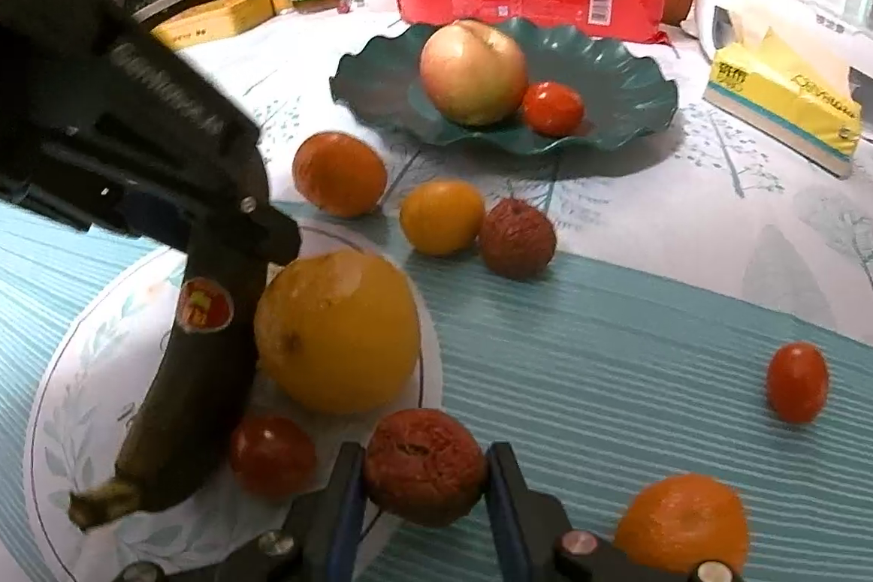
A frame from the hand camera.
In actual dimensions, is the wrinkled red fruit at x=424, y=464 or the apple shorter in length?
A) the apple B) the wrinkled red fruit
B
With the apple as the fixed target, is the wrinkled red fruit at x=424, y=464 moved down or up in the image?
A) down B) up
B
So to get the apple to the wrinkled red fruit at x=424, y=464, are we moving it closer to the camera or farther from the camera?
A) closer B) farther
A
